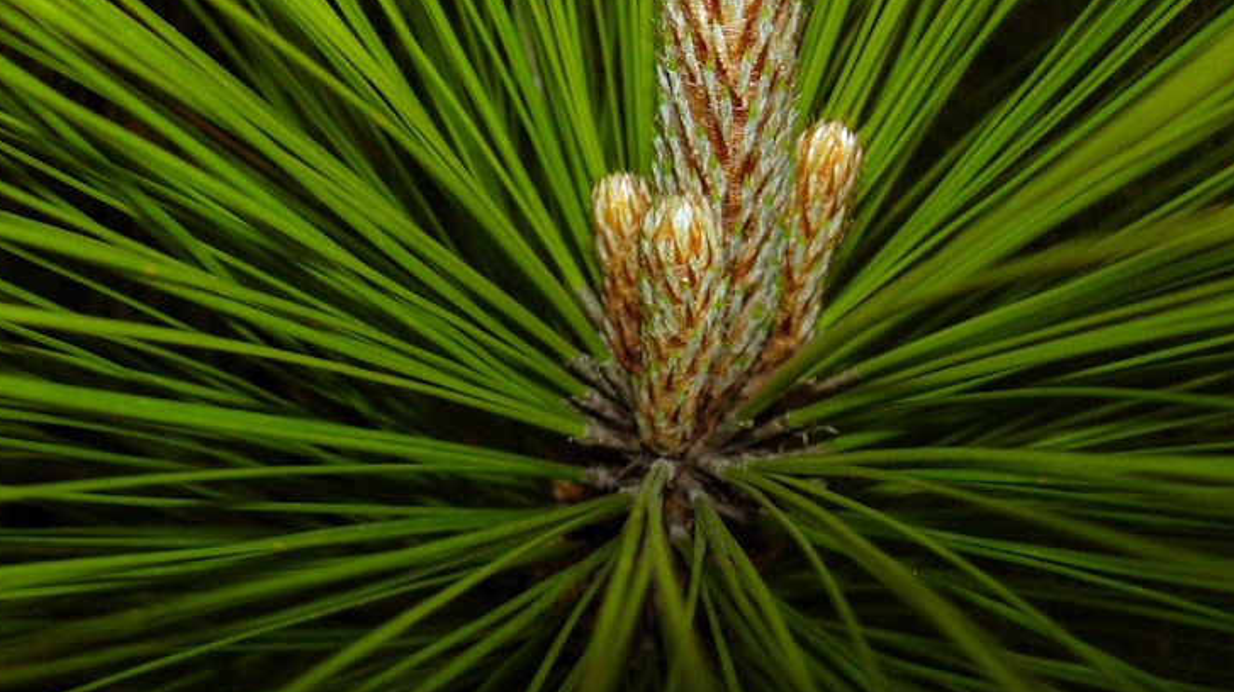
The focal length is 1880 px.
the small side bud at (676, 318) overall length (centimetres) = 2.6
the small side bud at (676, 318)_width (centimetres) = 0.7
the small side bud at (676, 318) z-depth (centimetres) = 18.9
